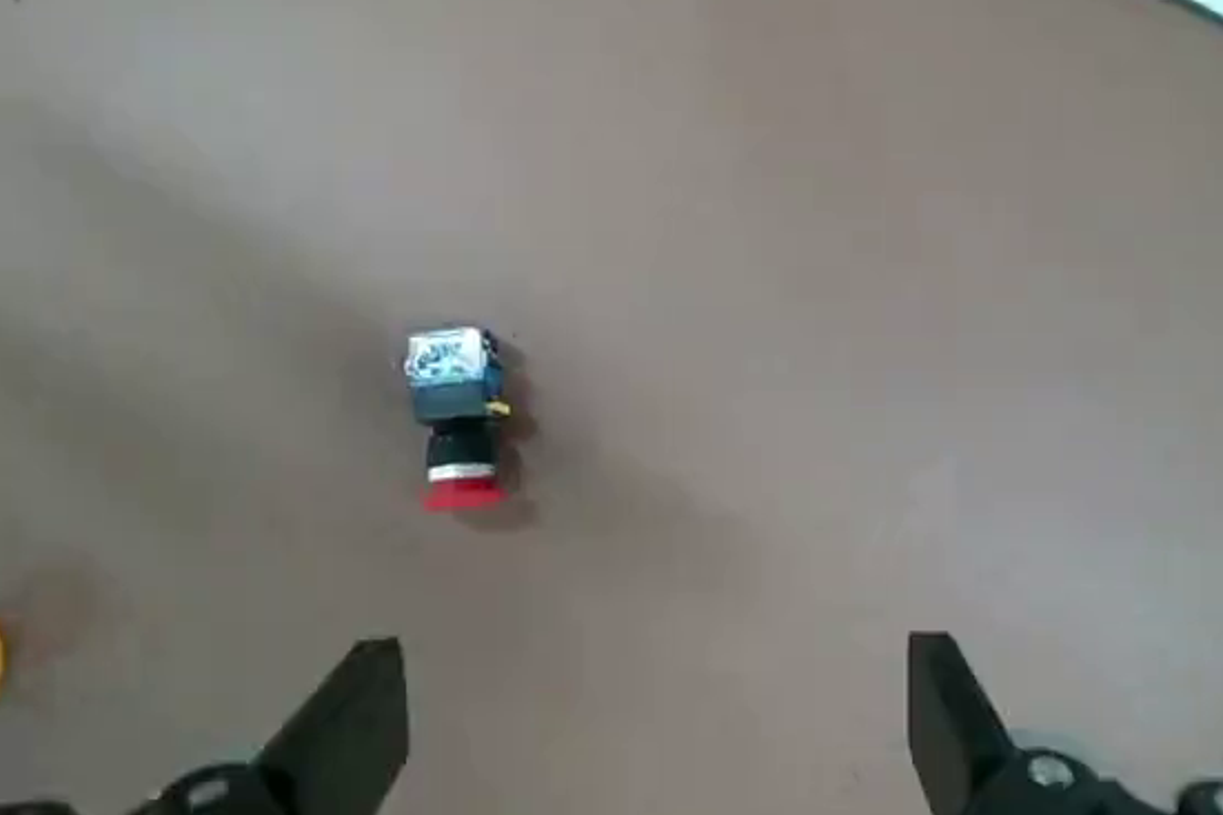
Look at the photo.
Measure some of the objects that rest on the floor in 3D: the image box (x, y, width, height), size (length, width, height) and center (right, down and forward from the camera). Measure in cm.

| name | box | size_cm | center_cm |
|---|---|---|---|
| small toy figure | [404, 326, 107, 185] | [7.4, 4.0, 4.1] | [-6.0, 0.5, 37.9] |

